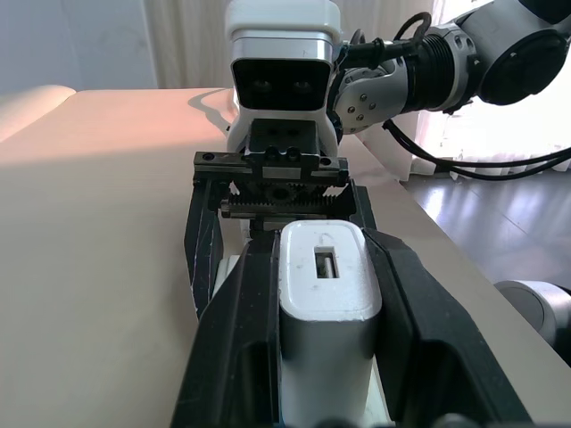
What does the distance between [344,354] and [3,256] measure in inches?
9.69

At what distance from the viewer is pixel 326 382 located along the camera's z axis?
3.14 inches

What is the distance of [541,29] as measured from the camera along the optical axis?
0.228 metres

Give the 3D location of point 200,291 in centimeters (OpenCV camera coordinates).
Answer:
(-3.6, 3.1, 14.5)

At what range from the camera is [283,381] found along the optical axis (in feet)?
0.265

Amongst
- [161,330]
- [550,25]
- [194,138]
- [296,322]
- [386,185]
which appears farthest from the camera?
[194,138]

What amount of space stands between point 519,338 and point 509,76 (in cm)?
17.7

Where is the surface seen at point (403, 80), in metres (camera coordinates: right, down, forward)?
(0.084, -0.097, 0.251)

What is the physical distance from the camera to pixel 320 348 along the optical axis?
2.90 inches

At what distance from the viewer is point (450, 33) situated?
247 mm

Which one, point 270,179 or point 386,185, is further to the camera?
point 386,185

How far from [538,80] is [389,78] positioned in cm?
10.5

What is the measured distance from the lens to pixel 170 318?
18.2 cm

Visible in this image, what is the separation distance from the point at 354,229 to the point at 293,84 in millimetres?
84

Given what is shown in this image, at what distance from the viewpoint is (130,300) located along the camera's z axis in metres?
0.193

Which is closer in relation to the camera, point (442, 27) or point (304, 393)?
point (304, 393)

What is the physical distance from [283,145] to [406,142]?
196mm

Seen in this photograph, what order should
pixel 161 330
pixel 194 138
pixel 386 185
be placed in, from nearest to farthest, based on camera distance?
pixel 161 330
pixel 386 185
pixel 194 138

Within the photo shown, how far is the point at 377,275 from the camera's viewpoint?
0.079 m

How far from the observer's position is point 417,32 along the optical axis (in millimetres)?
249

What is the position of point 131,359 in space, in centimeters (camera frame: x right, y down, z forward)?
(-7.3, 6.8, 16.4)

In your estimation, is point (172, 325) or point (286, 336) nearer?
point (286, 336)

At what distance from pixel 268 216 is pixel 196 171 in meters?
0.048
